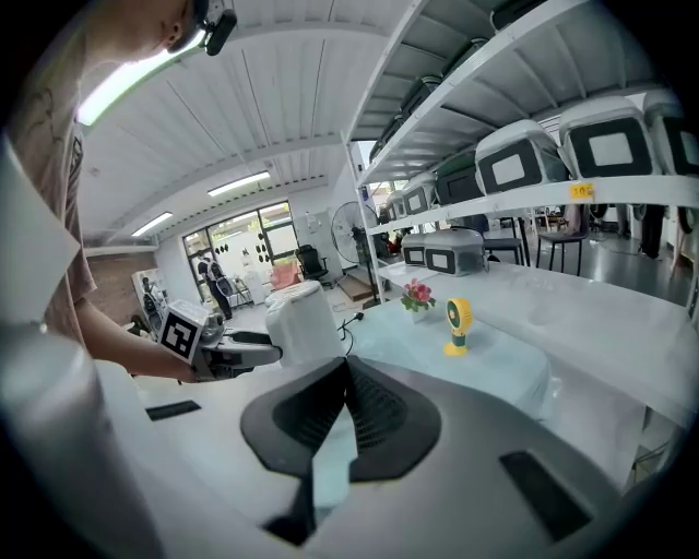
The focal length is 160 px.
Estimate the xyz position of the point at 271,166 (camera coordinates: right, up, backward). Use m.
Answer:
(-1.651, 2.329, -2.943)

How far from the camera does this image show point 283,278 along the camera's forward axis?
373.4 centimetres

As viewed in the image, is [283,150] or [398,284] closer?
[398,284]

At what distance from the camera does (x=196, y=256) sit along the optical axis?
3.793 meters

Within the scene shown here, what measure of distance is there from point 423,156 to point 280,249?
416.6 cm

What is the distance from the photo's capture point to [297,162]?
3.110 meters

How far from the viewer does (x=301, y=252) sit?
405.8 cm

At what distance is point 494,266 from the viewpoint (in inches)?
33.02

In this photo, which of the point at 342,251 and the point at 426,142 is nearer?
the point at 426,142

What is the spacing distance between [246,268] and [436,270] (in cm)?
459.4

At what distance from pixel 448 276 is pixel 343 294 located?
2.501 m

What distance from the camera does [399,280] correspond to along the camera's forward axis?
107.8 cm

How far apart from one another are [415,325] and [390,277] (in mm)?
667

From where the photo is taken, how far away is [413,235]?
124.7 centimetres

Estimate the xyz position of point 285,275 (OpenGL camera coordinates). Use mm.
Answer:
(-1514, 4, -3786)

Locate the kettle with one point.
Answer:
[300, 322]

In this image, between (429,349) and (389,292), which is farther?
(389,292)

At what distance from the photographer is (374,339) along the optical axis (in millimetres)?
535
